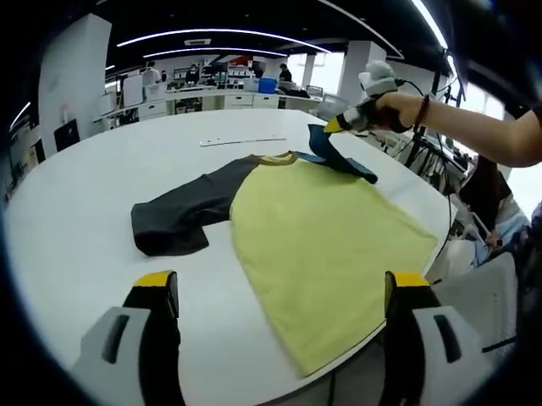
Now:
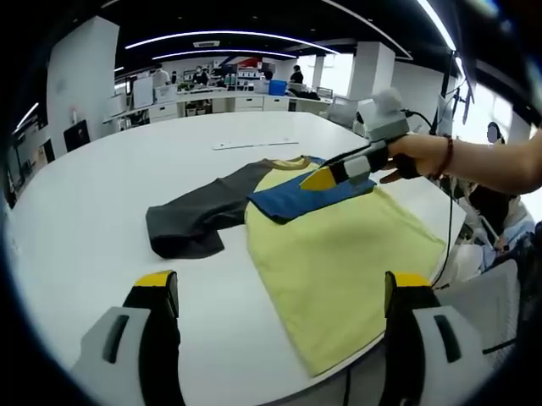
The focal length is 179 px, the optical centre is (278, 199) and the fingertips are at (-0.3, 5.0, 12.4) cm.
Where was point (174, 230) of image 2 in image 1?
[158, 227]
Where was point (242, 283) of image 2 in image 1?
[228, 281]
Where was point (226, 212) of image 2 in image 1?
[211, 208]
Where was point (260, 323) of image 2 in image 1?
[248, 322]
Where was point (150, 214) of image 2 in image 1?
[135, 211]
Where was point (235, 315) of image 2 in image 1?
[221, 313]
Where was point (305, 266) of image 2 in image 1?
[292, 262]
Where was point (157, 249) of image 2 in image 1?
[141, 246]
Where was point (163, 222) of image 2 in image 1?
[147, 218]
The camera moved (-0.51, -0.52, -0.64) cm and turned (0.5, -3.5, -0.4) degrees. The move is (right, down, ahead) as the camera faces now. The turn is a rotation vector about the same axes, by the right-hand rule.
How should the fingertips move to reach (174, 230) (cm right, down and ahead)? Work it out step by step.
In image 1: (158, 227)
Lens distortion: too large to triangulate
Depth: about 21.9 cm
Right of the camera: about -14.8 cm
Down from the camera: about 4.5 cm
Offset = (right, down, depth) - fingertips = (-14.8, 4.5, 21.9) - (-0.3, 5.0, 12.4) = (-14.5, -0.5, 9.5) cm
Between the fingers? no
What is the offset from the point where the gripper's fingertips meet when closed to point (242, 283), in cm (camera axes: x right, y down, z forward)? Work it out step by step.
In image 1: (228, 281)
Lens distortion: small
Corrected for the turn = (228, 281) rotated by (-0.5, 3.5, 0.4) degrees = (239, 281)
Shift in x = 239 - 242 = -3 px, too small to triangulate
Depth: about 19.8 cm
Right of the camera: about -4.4 cm
Down from the camera: about 10.4 cm
Offset = (right, down, depth) - fingertips = (-4.4, 10.4, 19.8) - (-0.3, 5.0, 12.4) = (-4.1, 5.4, 7.4) cm
Between the fingers? no
